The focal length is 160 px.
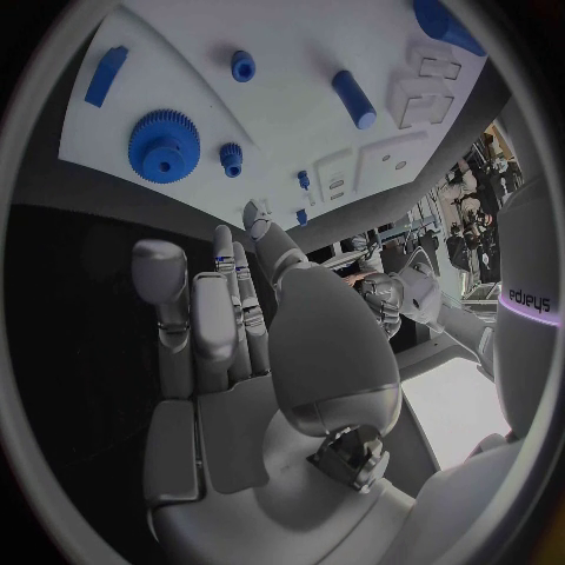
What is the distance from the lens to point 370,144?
0.156 metres

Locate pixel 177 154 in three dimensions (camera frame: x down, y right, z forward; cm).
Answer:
(-7.7, -7.6, 9.0)

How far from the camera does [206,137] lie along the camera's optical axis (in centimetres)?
10.6

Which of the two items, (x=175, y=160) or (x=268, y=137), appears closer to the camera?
(x=175, y=160)

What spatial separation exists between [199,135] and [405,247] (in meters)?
1.698

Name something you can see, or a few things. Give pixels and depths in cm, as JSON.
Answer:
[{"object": "blue gear", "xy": [164, 144], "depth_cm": 7.9}]

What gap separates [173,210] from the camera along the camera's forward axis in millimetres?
184

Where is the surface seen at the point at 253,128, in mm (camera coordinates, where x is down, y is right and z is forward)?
(-106, -21, 112)

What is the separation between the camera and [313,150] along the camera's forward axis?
0.157 m

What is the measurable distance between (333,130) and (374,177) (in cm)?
14.3

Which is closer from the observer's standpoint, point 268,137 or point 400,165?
point 268,137

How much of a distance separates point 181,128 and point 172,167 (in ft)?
0.088

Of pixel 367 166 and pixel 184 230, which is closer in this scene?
pixel 367 166

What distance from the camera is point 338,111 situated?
0.352ft

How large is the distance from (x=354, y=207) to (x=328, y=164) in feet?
0.778

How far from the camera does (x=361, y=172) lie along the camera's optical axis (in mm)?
202

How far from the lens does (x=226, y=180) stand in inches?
6.50

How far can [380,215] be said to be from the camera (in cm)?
46.7
